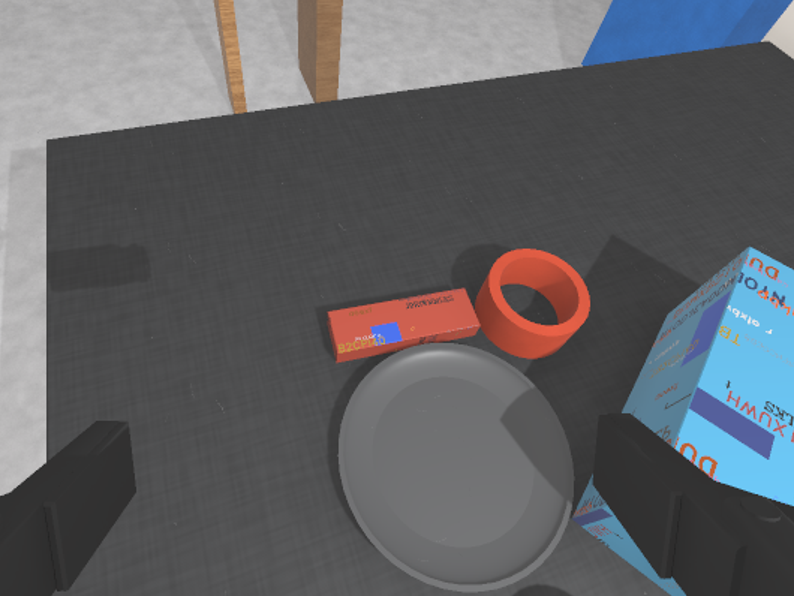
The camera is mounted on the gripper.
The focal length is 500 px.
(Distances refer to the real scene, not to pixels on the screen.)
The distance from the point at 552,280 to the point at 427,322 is 5.6 inches.
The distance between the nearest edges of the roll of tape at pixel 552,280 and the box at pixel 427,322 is 0.4 inches.
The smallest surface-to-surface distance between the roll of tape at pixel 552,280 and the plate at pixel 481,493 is 0.8 inches.
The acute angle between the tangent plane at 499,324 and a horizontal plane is 89°.
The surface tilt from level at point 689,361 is 90°.
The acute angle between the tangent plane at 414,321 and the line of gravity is 90°.
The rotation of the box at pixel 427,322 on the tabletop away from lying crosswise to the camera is 16°.
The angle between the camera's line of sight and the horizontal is 58°.
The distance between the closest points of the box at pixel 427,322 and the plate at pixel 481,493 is 0.2 inches.
